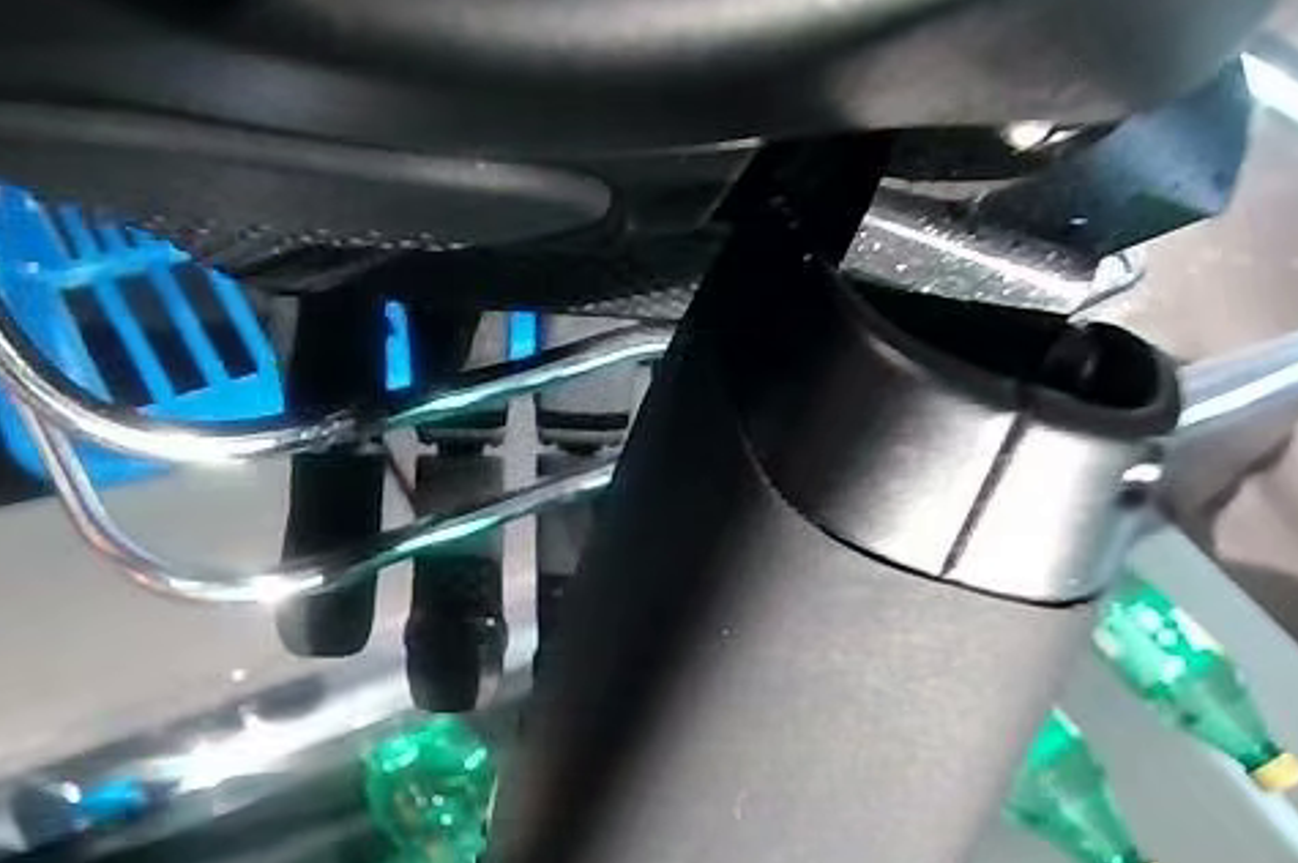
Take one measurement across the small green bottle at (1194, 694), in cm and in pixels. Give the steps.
True size ≈ 5.1 cm
Opposite edges: (1170, 719), (1228, 661)
Size in pixels = √((1228 - 1170)² + (719 - 661)²) = 82 px
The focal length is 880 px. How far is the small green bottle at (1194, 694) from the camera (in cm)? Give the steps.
Distance from the camera = focal length × true size / size in pixels = 880 × 5.1 / 82 = 54.7 cm
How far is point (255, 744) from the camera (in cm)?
37.5
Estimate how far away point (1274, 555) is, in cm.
103.7
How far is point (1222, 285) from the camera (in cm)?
98.0
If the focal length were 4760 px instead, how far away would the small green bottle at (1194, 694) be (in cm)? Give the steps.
Distance from the camera = focal length × true size / size in pixels = 4760 × 5.1 / 82 = 296.0 cm
